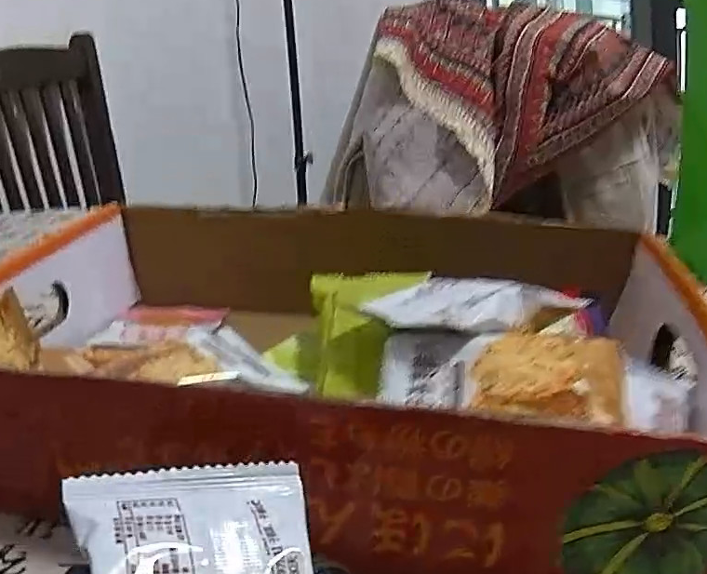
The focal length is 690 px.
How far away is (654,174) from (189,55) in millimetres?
1119

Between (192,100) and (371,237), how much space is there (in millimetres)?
1403

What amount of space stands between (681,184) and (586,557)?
46.1 centimetres

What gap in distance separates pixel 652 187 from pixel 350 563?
3.743 feet

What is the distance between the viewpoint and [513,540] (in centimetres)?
19.5

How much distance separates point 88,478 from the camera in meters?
0.142

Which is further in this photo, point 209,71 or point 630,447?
point 209,71

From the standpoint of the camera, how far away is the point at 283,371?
305 mm

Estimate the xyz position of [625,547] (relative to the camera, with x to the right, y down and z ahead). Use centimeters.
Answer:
(8.5, 7.3, 18.8)

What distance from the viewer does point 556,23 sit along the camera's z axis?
107.0 cm

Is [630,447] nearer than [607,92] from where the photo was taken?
Yes

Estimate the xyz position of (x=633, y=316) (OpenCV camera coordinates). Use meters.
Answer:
(0.153, 0.010, 0.358)

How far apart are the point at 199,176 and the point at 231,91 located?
1.108 feet

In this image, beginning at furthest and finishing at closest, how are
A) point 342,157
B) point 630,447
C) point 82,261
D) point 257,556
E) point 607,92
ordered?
point 342,157, point 607,92, point 82,261, point 630,447, point 257,556

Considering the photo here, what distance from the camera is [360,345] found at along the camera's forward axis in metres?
0.271

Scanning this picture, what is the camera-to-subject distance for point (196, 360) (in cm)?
26.2

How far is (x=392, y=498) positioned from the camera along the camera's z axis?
0.645ft

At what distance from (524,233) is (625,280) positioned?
0.066 metres

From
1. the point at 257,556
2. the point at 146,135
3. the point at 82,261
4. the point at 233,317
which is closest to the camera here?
the point at 257,556

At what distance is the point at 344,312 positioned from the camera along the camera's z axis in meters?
0.295

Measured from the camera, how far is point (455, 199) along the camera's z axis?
1070 millimetres

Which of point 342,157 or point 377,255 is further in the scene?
point 342,157

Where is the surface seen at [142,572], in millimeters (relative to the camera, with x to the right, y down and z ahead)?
(-42, 57, 126)
